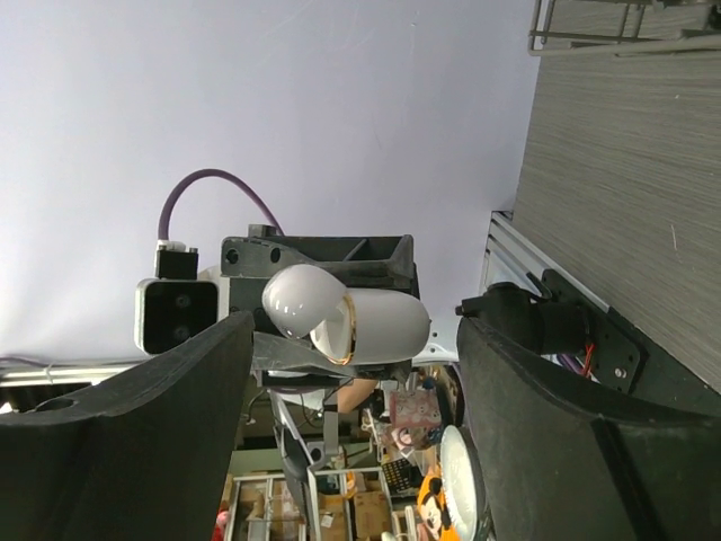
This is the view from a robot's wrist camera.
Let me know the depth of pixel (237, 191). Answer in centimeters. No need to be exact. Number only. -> 72
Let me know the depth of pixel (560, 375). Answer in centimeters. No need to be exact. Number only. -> 9
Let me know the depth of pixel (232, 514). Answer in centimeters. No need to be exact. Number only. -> 370
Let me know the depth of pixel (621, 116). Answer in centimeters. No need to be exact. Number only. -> 46
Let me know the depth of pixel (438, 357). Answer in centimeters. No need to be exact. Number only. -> 85
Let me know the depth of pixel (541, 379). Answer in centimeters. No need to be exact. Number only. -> 9
